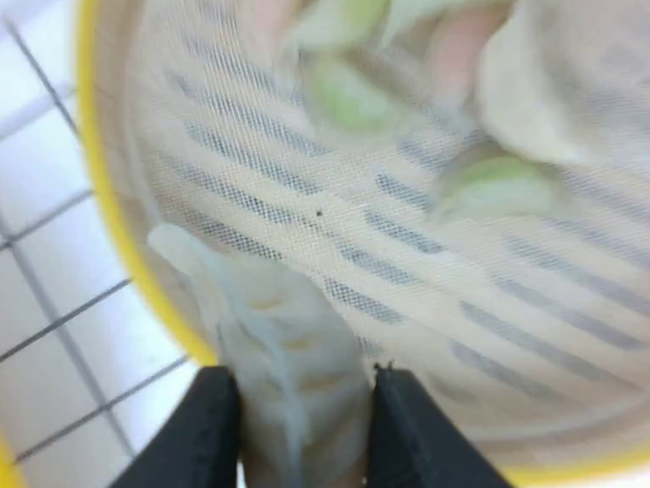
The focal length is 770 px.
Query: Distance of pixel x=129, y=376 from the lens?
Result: 29.9 cm.
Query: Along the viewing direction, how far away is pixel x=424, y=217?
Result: 27.8 cm.
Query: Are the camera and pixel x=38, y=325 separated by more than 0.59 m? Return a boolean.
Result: False
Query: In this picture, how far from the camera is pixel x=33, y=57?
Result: 30.2 cm.
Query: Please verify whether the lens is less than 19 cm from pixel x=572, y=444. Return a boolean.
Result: False
